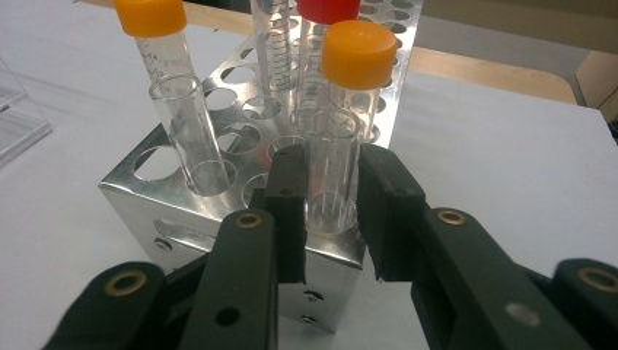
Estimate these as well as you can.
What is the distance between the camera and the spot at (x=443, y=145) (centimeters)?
25.3 cm
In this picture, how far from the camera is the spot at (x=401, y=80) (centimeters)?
17.4 cm
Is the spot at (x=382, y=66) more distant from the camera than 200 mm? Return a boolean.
False
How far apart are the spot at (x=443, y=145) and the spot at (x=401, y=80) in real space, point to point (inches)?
4.0 in
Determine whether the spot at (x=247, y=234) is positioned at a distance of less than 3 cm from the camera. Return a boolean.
False
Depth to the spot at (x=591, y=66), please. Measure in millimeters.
1660 mm
